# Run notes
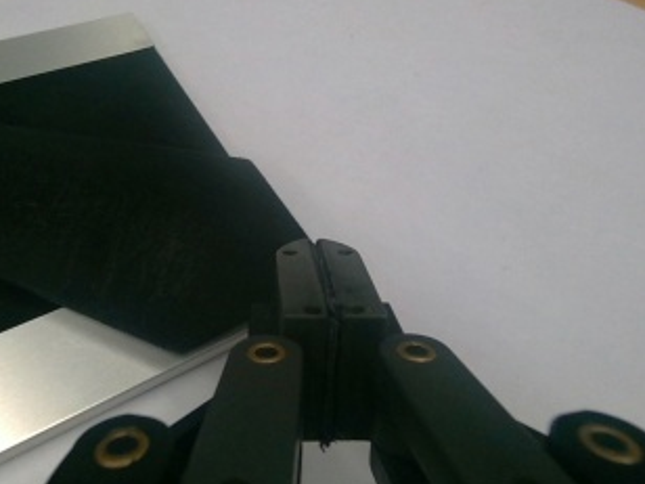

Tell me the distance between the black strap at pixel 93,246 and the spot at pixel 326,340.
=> 6.6 centimetres
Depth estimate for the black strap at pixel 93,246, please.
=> 10.5 centimetres
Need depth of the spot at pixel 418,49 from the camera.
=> 21.8 centimetres
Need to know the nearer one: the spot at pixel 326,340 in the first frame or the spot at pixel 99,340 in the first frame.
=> the spot at pixel 326,340 in the first frame
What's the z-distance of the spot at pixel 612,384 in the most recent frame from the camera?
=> 13.6 centimetres
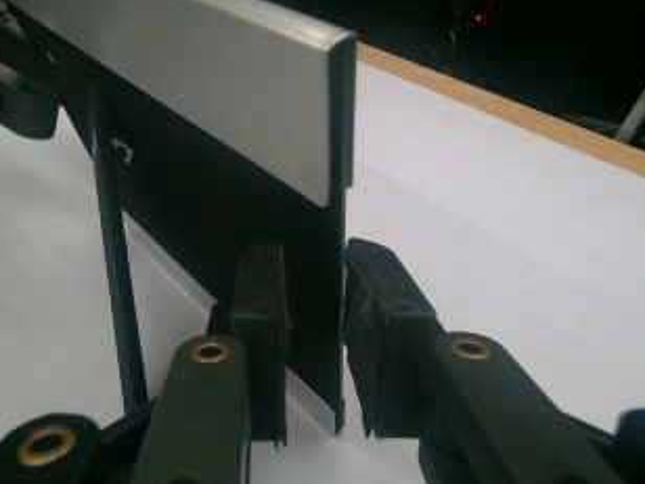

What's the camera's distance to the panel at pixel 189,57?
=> 8.7 centimetres
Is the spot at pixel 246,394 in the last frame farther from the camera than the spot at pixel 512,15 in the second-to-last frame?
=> no
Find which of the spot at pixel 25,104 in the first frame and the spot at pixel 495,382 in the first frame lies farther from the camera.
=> the spot at pixel 25,104 in the first frame
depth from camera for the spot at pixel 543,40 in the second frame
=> 158.3 centimetres
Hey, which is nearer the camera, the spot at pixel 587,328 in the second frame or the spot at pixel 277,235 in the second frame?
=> the spot at pixel 277,235 in the second frame
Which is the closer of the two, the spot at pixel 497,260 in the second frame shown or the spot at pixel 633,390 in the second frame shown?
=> the spot at pixel 633,390 in the second frame shown
